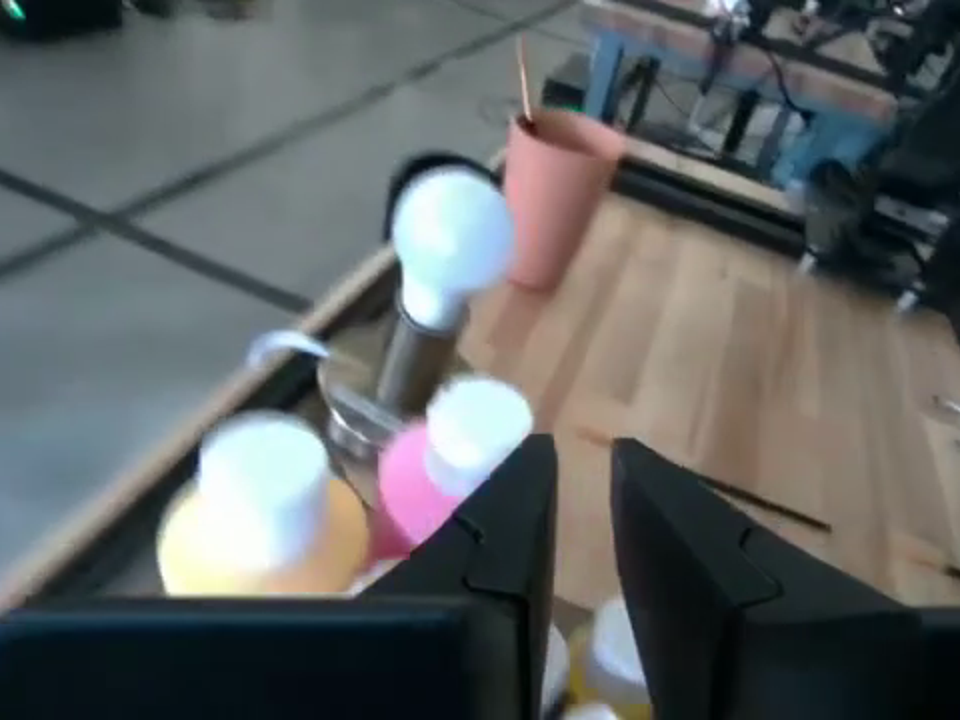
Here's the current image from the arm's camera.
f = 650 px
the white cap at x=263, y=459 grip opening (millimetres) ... 28
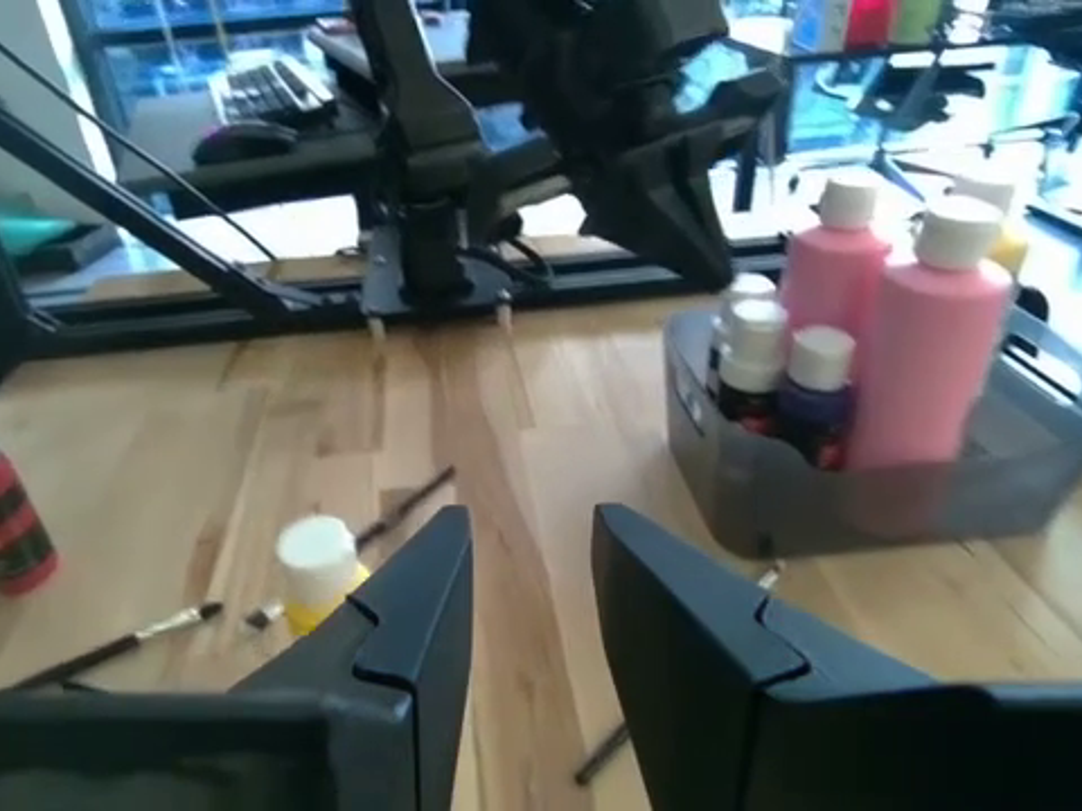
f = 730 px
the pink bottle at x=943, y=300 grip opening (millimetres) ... 55
